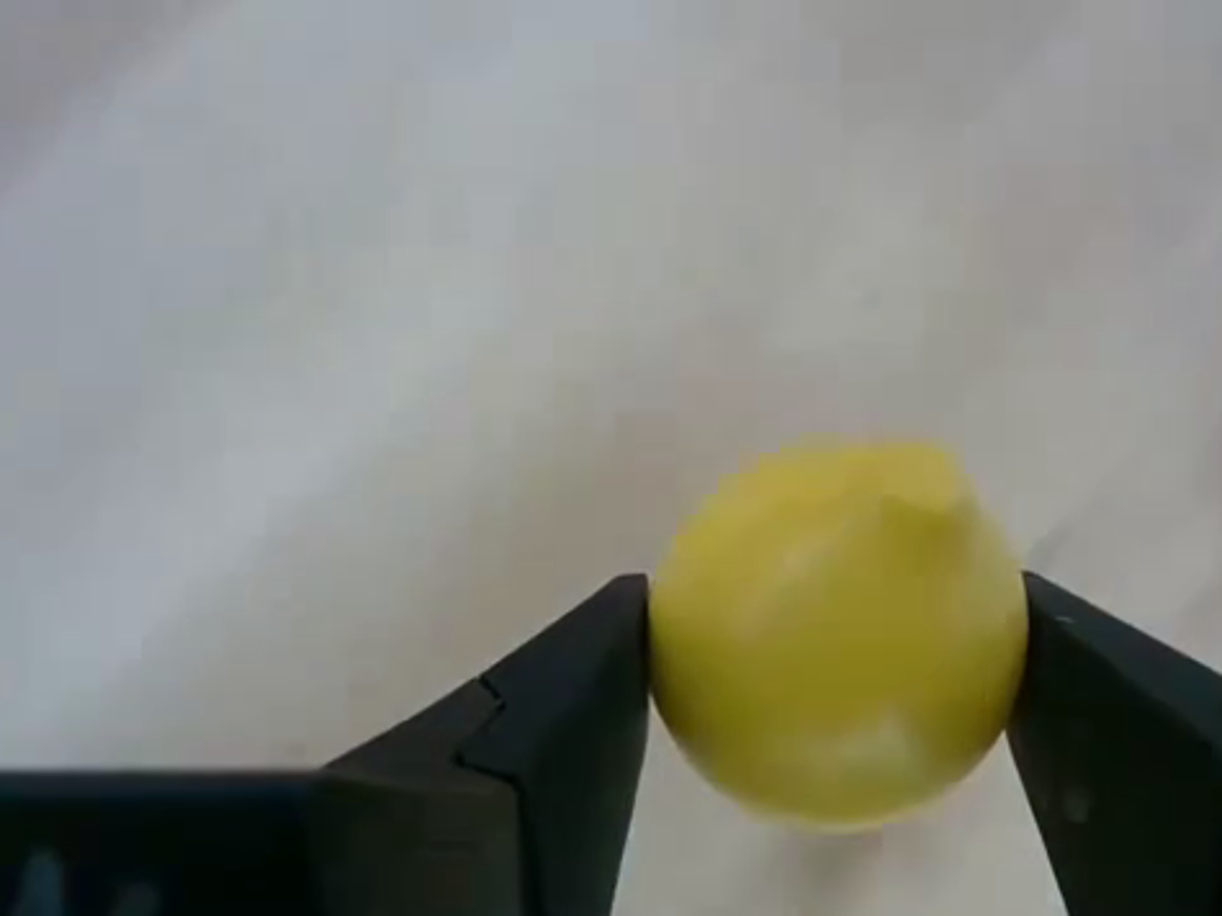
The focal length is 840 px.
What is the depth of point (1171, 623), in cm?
23.5
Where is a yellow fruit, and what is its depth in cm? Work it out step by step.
Position in the image: (834, 593)
Edges: (838, 448), (838, 827)
Size in the image = 827 - 448 = 379 px
Physical size ~ 4.1 cm
Distance = focal length * physical size / size in the image = 840 * 4.1 / 379 = 9.1 cm
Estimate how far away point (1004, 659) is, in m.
0.086
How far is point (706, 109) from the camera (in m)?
0.202
